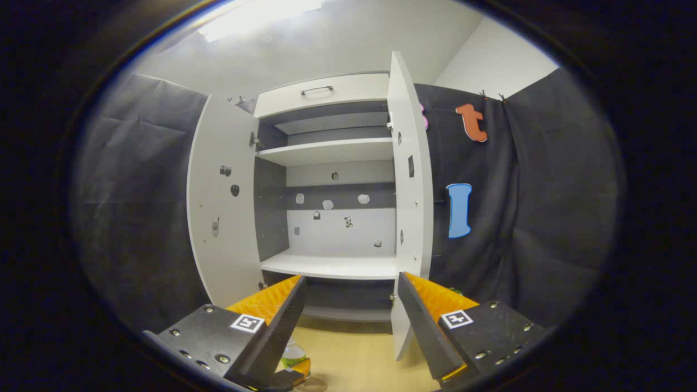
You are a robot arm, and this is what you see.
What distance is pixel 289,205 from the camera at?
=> 81.9 cm
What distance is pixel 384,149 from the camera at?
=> 60.1 cm
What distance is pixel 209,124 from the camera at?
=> 32.6 cm
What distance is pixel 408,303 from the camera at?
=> 10.9 cm
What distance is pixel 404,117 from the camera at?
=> 30.9 cm
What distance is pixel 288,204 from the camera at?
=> 82.0 cm
